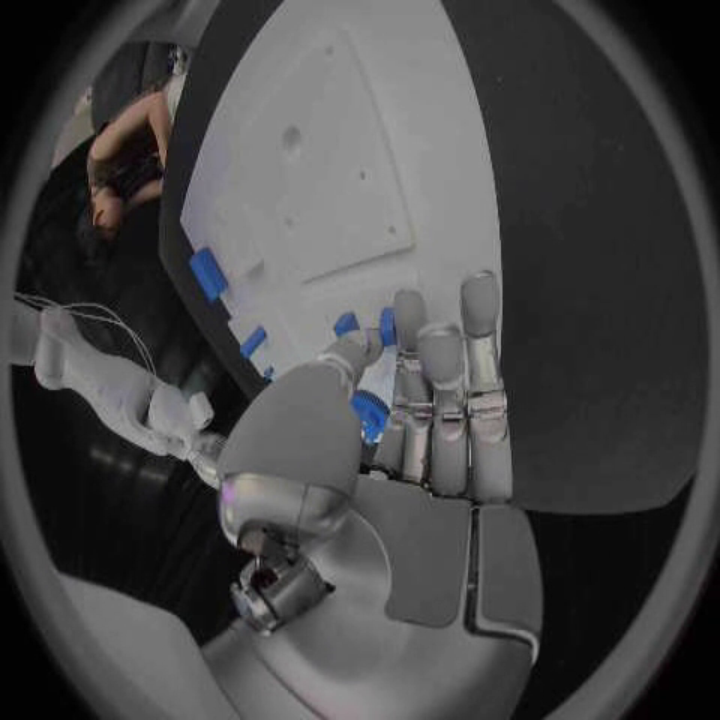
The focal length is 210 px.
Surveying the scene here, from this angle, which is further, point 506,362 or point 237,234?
point 237,234

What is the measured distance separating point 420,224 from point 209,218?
26.1 centimetres

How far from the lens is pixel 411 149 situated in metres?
0.083

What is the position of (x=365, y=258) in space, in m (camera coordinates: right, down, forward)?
(0.002, -0.054, 0.128)

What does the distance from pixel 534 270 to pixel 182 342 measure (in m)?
1.286

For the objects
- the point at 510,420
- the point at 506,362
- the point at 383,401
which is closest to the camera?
the point at 506,362

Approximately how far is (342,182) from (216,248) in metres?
0.221

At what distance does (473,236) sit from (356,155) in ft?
0.242

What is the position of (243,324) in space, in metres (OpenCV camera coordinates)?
(-0.187, -0.045, 0.285)

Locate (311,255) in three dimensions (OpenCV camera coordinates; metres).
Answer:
(-0.041, -0.066, 0.149)

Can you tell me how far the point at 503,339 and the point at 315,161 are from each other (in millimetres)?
158

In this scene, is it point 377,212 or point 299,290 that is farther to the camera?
point 299,290

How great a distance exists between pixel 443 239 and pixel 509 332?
0.071 meters

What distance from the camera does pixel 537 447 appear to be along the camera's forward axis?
0.159 metres

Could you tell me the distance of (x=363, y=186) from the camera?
10.0 centimetres

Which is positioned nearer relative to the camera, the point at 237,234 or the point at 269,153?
the point at 269,153

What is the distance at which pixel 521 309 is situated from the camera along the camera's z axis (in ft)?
0.350

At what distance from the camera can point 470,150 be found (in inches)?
2.79

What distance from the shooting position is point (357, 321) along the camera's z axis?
0.537 ft

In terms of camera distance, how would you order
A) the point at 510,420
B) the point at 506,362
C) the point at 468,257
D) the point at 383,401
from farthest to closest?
the point at 383,401 → the point at 510,420 → the point at 506,362 → the point at 468,257

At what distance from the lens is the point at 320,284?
0.171 meters

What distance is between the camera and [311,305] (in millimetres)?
187

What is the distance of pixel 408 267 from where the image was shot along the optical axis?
0.125 meters
